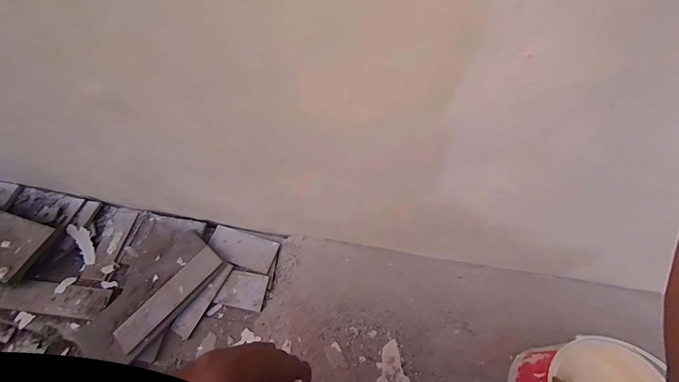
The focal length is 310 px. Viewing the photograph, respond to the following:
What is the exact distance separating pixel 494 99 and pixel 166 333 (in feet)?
2.809

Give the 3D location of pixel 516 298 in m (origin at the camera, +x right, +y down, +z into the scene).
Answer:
(0.416, 0.254, 0.721)

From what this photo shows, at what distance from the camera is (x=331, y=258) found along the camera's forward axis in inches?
31.37

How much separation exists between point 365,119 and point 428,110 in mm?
84

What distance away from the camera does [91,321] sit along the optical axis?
0.779 metres

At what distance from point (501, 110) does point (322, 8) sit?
0.245m

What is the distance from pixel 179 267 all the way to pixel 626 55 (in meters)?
0.930

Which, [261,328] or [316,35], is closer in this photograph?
[316,35]

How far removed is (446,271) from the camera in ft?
2.500

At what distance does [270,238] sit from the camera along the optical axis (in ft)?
2.873

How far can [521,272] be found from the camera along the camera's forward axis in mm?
745

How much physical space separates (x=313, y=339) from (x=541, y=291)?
0.544m

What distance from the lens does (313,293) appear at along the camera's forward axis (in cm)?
76.1

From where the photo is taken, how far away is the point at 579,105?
35.6 cm

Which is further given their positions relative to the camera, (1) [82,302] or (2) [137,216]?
(2) [137,216]

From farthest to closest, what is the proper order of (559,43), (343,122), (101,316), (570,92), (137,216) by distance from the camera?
(137,216) > (101,316) > (343,122) > (570,92) > (559,43)

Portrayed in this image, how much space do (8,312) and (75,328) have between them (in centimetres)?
21.0

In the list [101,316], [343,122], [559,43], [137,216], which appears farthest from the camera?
[137,216]

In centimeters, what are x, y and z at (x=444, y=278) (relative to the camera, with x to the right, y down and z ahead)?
(25.8, 21.4, 75.3)

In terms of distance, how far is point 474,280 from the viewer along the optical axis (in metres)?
0.746

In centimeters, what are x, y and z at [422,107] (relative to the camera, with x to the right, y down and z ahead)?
(10.8, -10.8, 39.9)

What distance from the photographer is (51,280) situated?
84.8 cm

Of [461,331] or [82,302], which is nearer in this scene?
[461,331]
